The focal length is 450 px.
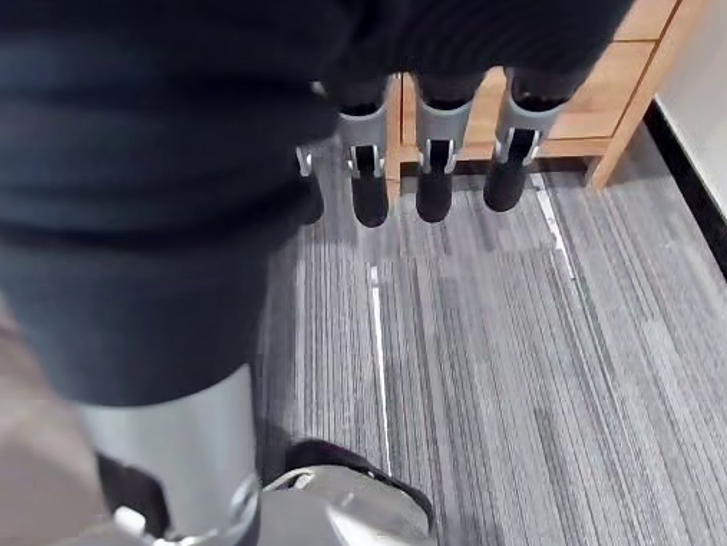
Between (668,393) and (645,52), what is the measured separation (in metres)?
0.479

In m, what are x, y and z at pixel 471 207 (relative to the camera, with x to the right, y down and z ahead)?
(0.198, -0.120, 0.835)

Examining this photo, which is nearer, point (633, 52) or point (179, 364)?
point (179, 364)

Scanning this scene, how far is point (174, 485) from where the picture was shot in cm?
7.1

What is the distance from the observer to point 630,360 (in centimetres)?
64.9

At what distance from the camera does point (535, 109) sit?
12.6cm

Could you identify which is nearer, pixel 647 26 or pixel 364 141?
pixel 364 141

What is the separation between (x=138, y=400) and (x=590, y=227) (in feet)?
2.830

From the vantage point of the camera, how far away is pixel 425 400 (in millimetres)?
619

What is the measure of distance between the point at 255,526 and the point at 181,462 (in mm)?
29

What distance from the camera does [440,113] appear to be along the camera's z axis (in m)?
0.144

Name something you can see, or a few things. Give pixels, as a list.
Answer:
- wooden cabinet (630, 70)

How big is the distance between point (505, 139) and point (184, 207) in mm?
120

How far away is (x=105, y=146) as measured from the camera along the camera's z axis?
4.6 cm

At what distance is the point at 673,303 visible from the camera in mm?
704

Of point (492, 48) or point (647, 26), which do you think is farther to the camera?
point (647, 26)

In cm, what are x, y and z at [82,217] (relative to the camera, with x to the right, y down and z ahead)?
(-3.0, -0.6, 5.0)

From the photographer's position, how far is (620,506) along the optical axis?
0.529 m
